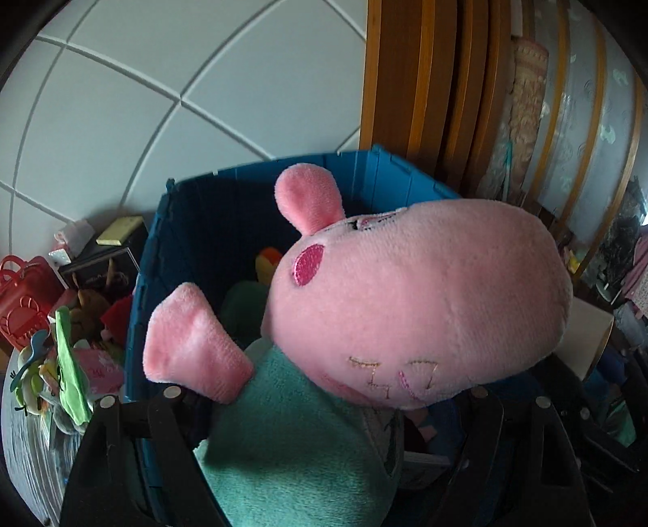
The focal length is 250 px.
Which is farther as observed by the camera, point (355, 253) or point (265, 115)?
point (265, 115)

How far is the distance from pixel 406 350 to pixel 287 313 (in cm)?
4.4

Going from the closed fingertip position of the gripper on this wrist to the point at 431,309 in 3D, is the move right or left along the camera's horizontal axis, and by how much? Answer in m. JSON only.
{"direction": "right", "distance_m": 0.027}

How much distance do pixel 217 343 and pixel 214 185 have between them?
387mm

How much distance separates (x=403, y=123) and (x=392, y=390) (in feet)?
1.91

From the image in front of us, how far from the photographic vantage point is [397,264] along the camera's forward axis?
0.212 feet

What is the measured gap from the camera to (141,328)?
0.15 m

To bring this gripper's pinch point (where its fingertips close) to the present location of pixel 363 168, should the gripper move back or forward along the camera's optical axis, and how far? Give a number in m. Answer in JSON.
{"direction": "forward", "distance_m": 0.335}

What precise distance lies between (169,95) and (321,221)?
548 millimetres

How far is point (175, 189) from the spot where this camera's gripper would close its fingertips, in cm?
34.0

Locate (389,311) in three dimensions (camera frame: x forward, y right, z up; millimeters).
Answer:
(63, 17, -10)

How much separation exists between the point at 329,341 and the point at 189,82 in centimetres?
58.7

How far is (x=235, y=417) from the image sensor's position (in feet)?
0.24

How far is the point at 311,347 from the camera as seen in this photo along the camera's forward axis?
7.8cm

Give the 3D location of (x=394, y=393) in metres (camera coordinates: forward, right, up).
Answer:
(0.067, 0.022, -0.037)

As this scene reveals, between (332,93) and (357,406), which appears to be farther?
(332,93)

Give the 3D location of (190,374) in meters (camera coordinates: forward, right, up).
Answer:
(0.077, -0.048, -0.038)

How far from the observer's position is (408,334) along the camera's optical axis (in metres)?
0.06

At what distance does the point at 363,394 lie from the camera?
0.237ft

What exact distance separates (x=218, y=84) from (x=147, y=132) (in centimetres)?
19.3

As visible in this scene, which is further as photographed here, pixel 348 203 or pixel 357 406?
pixel 348 203

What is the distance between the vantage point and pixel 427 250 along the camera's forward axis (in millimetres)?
61

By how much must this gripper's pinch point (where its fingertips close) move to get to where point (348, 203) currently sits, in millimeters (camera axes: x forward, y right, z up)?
(375, 53, 177)

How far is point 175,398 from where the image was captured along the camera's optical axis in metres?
0.07

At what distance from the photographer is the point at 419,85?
0.40 meters
